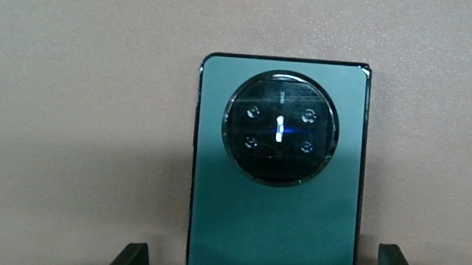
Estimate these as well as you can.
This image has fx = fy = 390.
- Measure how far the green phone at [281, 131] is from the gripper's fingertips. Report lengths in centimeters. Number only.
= 5.3
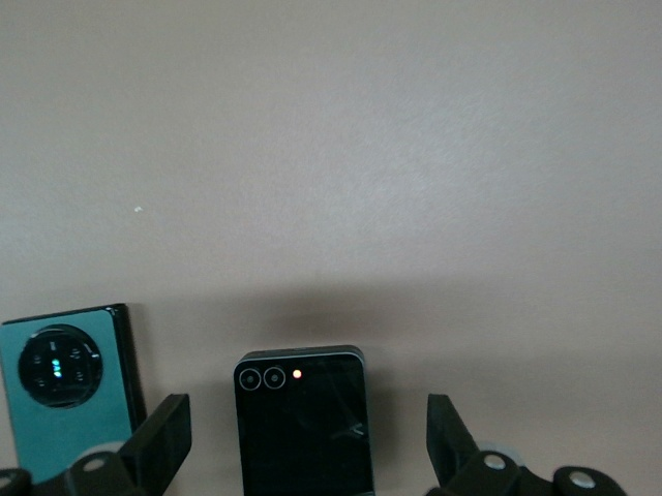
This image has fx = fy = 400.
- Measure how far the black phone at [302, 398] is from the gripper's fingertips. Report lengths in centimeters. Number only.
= 5.1
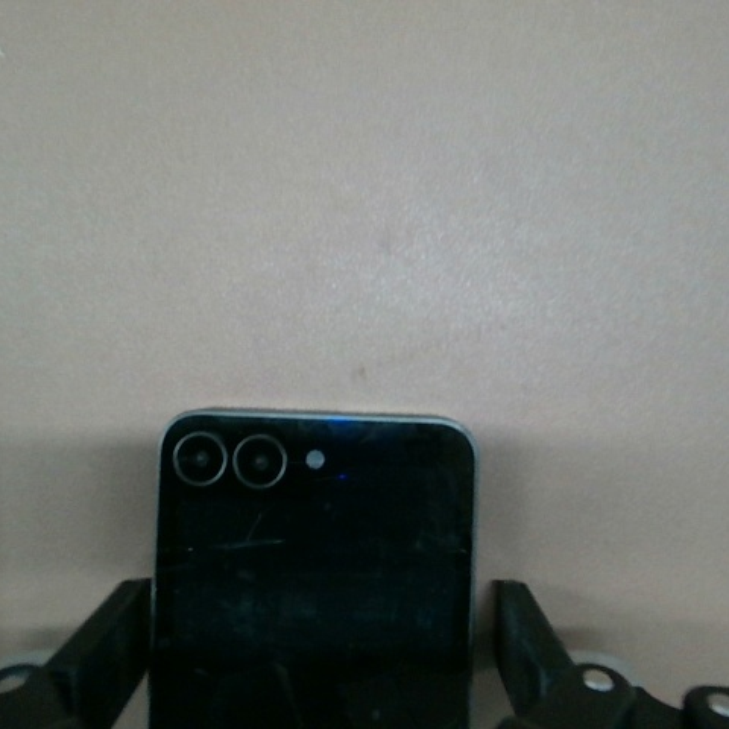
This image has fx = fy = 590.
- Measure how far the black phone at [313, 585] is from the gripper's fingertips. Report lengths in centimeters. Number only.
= 3.7
